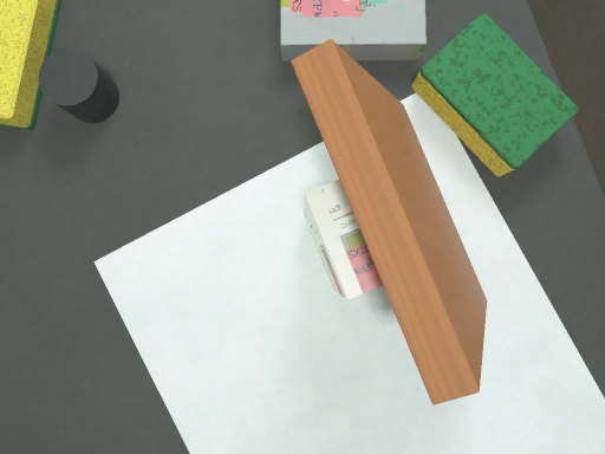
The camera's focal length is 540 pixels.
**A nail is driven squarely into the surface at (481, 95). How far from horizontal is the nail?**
~90 deg

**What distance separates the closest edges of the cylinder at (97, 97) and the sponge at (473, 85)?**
~20.6 centimeters

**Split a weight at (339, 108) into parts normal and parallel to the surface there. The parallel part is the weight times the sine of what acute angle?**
~21 deg

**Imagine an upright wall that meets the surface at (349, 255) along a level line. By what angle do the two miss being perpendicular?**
~0 deg

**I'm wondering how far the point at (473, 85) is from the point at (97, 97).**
~24.3 centimeters

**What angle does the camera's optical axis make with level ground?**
~86 deg

